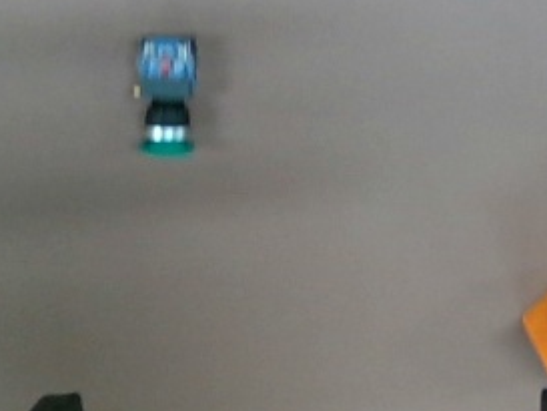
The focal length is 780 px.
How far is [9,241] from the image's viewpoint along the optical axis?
58.1cm

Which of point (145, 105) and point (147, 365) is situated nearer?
point (145, 105)

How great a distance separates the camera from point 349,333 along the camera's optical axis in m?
0.590

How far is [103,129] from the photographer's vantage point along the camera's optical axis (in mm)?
549

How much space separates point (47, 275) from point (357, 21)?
288mm

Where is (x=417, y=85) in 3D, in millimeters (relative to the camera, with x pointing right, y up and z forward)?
(100, 83, 524)

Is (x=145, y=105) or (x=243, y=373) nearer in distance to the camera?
(x=145, y=105)

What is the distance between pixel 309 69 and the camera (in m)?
0.525

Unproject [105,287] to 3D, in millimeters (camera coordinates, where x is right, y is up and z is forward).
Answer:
(-120, -58, 588)

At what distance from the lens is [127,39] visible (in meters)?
0.527

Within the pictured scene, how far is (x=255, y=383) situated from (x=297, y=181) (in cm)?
16.3

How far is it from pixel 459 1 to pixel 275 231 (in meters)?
0.208

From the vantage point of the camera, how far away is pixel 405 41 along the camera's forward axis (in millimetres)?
514

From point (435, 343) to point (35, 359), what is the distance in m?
0.298

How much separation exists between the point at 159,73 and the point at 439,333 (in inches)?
11.03

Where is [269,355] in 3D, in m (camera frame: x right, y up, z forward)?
(-0.001, -0.111, 0.599)

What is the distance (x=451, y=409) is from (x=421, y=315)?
0.277 feet

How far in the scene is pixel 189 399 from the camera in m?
0.616

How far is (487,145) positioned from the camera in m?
0.534

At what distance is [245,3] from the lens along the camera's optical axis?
513 mm

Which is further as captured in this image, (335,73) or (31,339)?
(31,339)
